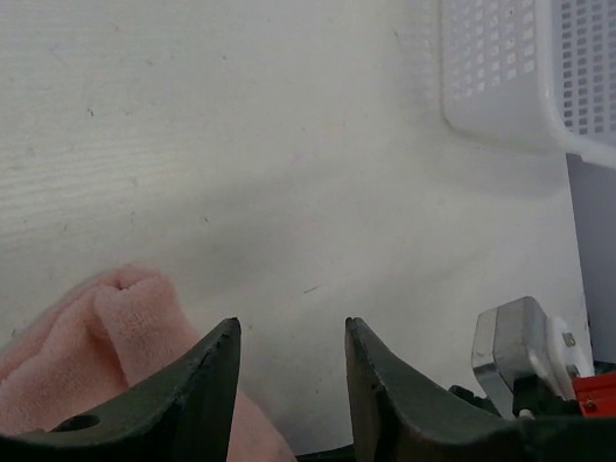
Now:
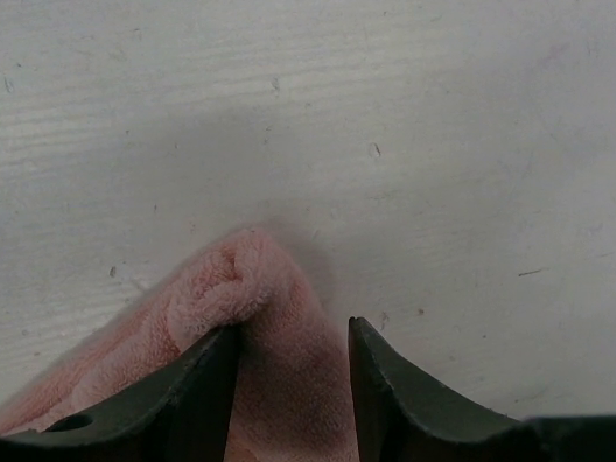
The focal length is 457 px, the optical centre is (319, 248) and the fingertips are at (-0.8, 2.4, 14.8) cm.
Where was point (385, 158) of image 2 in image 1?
[212, 225]
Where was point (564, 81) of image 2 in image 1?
[305, 173]
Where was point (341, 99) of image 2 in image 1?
[178, 190]
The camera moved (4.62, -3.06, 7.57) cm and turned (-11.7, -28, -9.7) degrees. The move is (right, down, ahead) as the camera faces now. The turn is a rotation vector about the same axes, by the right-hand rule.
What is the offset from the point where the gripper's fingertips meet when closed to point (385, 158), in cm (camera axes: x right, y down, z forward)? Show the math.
Match in image 1: (212, 225)
Lens distortion: small
Without the rotation = (212, 225) rotated by (11.7, 28, 9.7) degrees = (454, 128)
Disparity in x = 454 − 385 = 69 px
Pixels from centre = 454 − 319 = 135 px
Depth = (focal length × move right − pixels from centre × move ahead) ÷ disparity = (457 × 4.62 − 135 × 7.57) ÷ 69 = (2111.34 − 1021.95) ÷ 69 = 1089.39 ÷ 69 = 15.8 cm
Right of the camera = (x − centre x) × depth ÷ focal length = (385 − 319) × 15.8 ÷ 457 = 2.3 cm
Down from the camera = (y − centre y) × depth ÷ focal length = (158 − 248) × 15.8 ÷ 457 = -3.1 cm
Offset = (right, down, depth) − fingertips = (2.3, -3.1, 15.8) − (-0.8, 2.4, 14.8) = (3.1, -5.5, 1.0) cm
Between the fingers? no
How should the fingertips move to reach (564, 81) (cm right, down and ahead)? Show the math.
Match in image 1: (305, 173)
Lens distortion: small, but the shift is too small to rely on once the turn is undone
Estimated depth ≈ 16.7 cm
Right of the camera ≈ 9.1 cm
Down from the camera ≈ -6.2 cm
Offset = (right, down, depth) − fingertips = (9.1, -6.2, 16.7) − (-0.8, 2.4, 14.8) = (9.9, -8.6, 1.9) cm
Between the fingers? no
